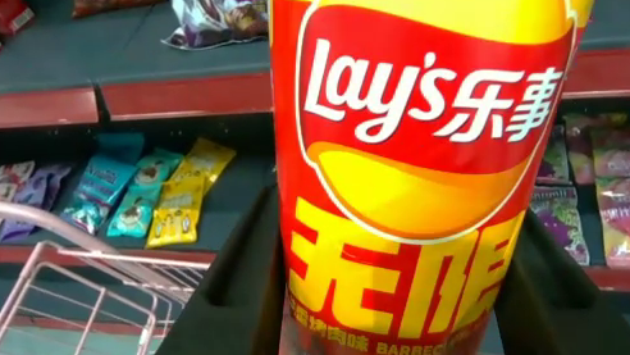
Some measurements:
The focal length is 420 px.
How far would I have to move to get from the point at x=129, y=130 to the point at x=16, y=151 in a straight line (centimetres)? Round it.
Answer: It's about 41 cm.
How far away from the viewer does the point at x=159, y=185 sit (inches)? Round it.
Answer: 37 in from the camera.
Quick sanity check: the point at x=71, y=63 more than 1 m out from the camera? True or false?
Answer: false
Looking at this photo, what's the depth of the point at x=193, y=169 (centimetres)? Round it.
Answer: Approximately 96 cm.
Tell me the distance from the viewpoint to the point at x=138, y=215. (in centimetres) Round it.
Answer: The point at x=138, y=215 sits about 90 cm away.
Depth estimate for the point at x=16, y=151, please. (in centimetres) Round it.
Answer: Somewhere near 122 cm.
